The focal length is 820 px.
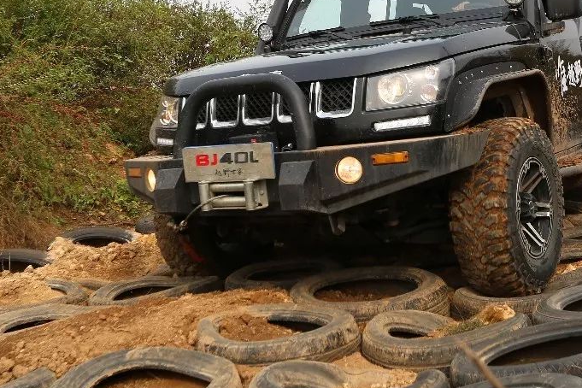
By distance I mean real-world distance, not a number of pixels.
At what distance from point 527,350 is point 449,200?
980 millimetres

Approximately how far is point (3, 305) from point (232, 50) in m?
6.66

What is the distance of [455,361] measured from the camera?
3.11m

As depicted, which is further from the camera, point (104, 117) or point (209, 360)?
point (104, 117)

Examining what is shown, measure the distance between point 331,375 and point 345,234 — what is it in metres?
1.49

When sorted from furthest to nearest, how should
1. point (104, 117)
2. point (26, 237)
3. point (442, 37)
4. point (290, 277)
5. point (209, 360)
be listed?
point (104, 117) > point (26, 237) > point (290, 277) > point (442, 37) > point (209, 360)

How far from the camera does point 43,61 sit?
8.11m

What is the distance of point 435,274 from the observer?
4.61 m

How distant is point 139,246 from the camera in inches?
253

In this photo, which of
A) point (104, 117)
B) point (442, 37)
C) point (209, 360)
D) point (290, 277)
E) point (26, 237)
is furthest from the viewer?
point (104, 117)

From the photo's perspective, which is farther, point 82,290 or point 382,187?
point 82,290

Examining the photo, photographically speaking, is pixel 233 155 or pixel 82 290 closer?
pixel 233 155

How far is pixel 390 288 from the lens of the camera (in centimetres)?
467

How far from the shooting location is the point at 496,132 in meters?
4.12

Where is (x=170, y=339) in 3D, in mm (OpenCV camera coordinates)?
(-552, 666, 3840)

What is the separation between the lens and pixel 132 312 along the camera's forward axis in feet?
14.1

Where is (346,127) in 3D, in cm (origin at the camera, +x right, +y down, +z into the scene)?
(27, -32, 390)

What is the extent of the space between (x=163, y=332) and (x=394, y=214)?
131 centimetres

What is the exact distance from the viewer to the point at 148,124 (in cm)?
1021

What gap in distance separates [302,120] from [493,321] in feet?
4.22

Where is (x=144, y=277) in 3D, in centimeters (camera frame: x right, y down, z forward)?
(-94, 53, 536)

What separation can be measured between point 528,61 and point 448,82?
1097mm

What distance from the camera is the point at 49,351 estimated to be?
3739 millimetres
